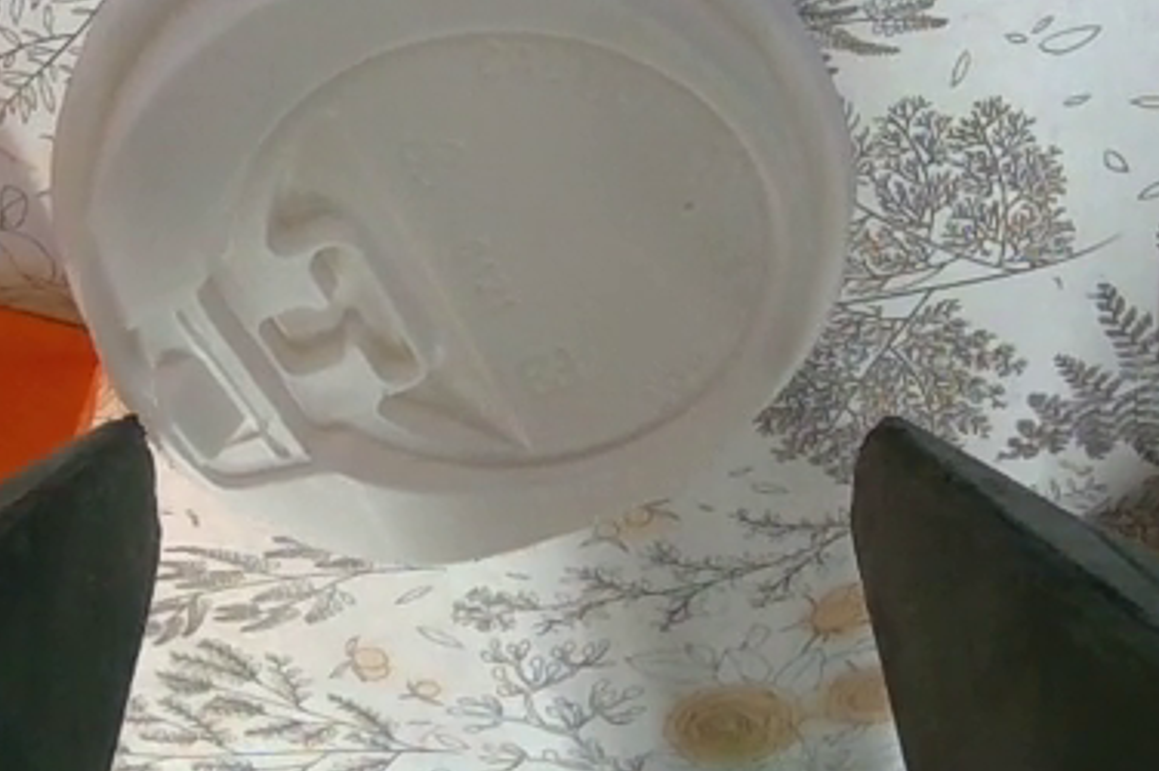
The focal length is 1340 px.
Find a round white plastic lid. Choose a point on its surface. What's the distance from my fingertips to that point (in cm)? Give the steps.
Where the fingertips would meet: pixel (501, 442), depth ≈ 14.9 cm
Round white plastic lid: pixel (454, 137), depth ≈ 13.4 cm
Ahead = object depth - fingertip depth = 13.4 - 14.9 = -1.5 cm
Right of the fingertips ≈ -0.5 cm
Down from the fingertips ≈ -3.2 cm
Total distance = sqrt(ahead^2 + right^2 + down^2) = sqrt((-1.5)^2 + (-0.5)^2 + (-3.2)^2) = 3.6 cm
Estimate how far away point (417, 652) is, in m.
0.36
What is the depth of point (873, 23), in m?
0.25
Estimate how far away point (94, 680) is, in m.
0.13
